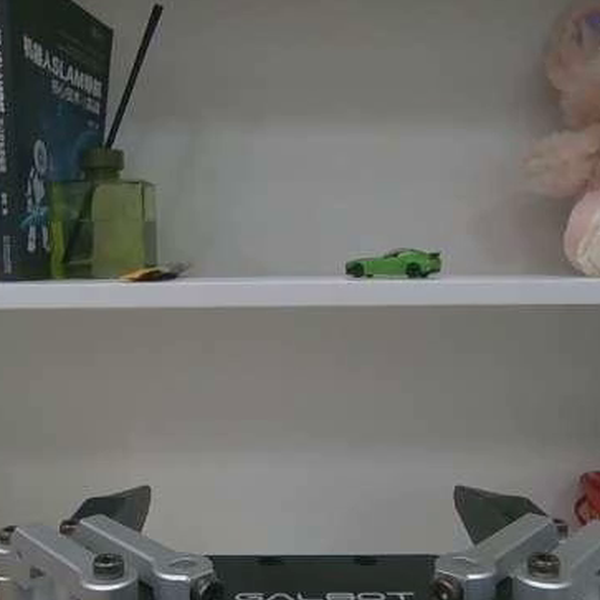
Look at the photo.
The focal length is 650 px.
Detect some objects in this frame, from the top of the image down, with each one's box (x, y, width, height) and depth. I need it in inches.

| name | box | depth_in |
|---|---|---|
| green glass diffuser bottle | [50, 147, 107, 132] | 23.1 |
| green toy car | [345, 248, 96, 31] | 21.2 |

